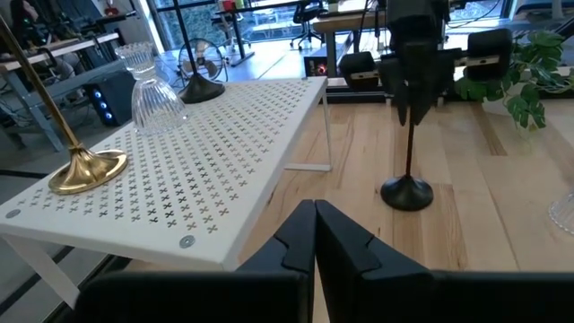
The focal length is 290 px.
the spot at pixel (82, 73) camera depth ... 3414 mm
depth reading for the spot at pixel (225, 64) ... 4150 mm
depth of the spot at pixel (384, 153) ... 517 mm
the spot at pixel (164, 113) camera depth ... 340 mm
